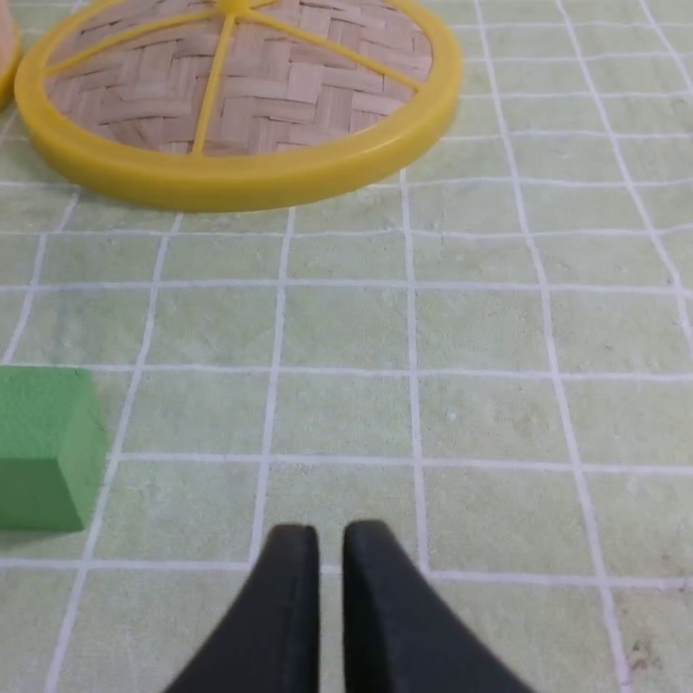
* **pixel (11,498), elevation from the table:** 1.7 cm
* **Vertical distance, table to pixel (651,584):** 0.0 cm
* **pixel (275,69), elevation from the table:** 3.1 cm
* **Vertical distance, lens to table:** 21.5 cm
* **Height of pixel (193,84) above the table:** 3.0 cm
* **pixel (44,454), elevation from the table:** 3.5 cm
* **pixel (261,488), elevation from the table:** 0.0 cm
